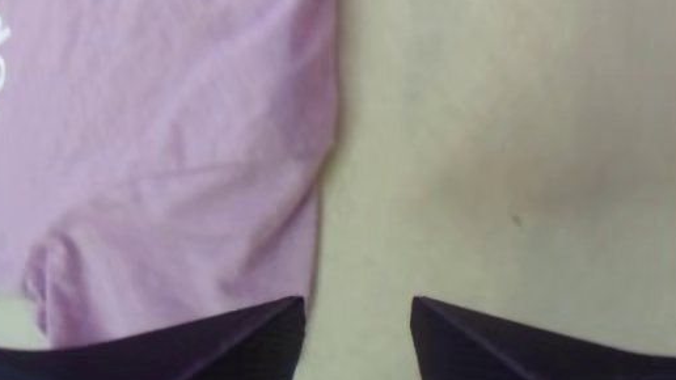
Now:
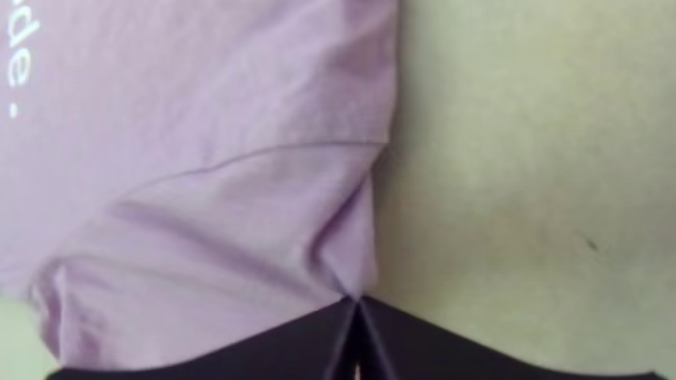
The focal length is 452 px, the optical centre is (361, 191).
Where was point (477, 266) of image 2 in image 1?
[415, 241]
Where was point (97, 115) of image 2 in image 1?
[72, 118]
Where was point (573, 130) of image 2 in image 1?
[497, 119]
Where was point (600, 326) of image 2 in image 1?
[531, 292]
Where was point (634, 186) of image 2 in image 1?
[557, 168]
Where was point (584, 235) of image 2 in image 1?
[511, 212]
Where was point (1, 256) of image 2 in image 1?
out of view
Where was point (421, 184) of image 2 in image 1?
[362, 170]
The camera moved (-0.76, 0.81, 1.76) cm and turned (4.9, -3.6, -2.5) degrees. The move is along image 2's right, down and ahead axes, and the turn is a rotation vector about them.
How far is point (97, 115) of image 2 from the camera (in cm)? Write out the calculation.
In image 1: (72, 118)
Lens distortion: too large to triangulate
Estimated depth ≈ 15.9 cm
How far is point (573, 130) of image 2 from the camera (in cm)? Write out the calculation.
In image 1: (497, 119)
Lens distortion: too large to triangulate
Estimated depth ≈ 11.5 cm
